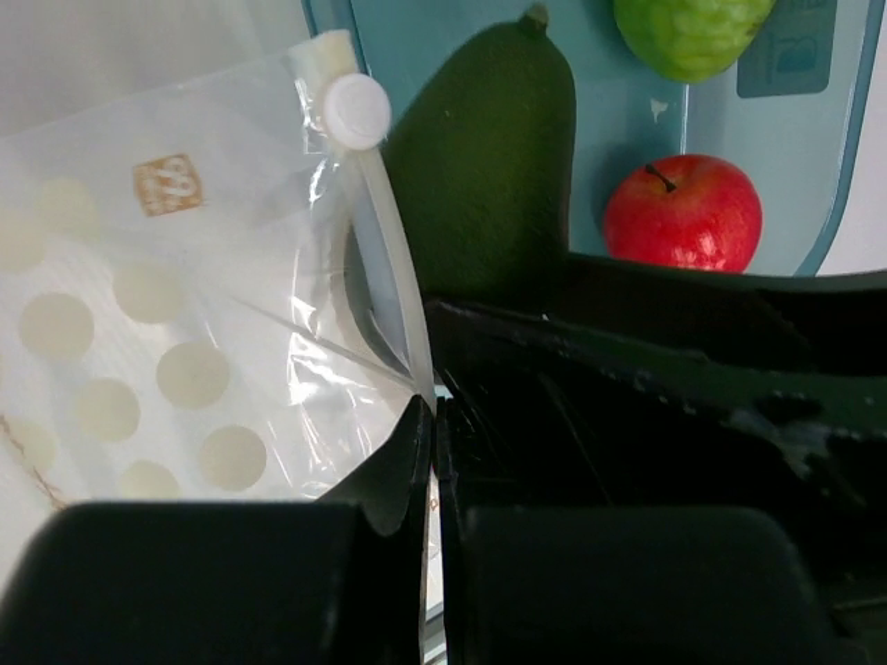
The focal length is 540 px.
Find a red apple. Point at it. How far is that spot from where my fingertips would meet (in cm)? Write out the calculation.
Where the fingertips would meet: pixel (438, 407), depth: about 14.9 cm
Red apple: pixel (688, 211), depth: about 27.0 cm
Forward = object depth - fingertip depth = 27.0 - 14.9 = 12.1 cm
Right of the fingertips: about 12.4 cm
Down from the fingertips: about -8.3 cm
Total distance = sqrt(forward^2 + right^2 + down^2) = sqrt(12.1^2 + 12.4^2 + (-8.3)^2) = 19.2 cm
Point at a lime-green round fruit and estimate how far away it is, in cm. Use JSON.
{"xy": [688, 40], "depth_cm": 23.7}
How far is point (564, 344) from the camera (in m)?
0.109
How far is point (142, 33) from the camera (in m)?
0.211
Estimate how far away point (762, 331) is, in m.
0.135
